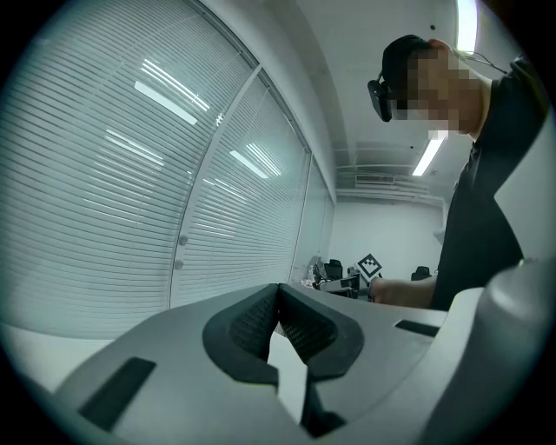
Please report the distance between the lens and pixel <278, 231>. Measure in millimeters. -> Approximately 1140 mm.
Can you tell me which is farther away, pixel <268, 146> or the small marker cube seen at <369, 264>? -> Pixel <268, 146> is farther.
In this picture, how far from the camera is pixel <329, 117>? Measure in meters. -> It's roughly 2.025 m from the lens.
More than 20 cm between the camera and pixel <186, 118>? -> Yes.
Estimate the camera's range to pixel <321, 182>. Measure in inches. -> Approximately 88.5 in.
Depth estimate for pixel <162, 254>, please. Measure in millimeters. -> I'd say 394 mm.
